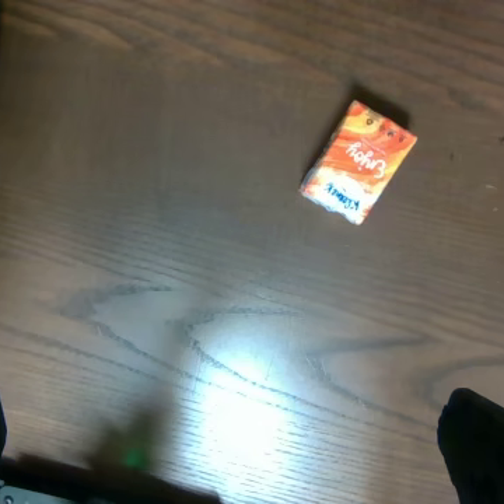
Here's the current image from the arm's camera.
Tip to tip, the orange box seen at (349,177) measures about 74 mm.
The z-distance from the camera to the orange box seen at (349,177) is 320 mm.
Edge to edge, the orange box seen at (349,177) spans 48 mm.
